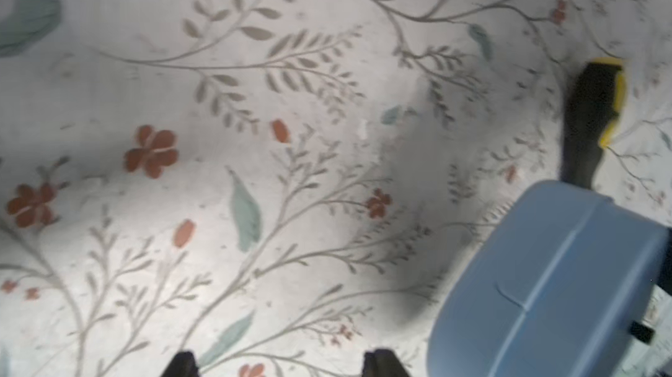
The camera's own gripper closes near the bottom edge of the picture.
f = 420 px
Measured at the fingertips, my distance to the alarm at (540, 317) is 8.4 centimeters.
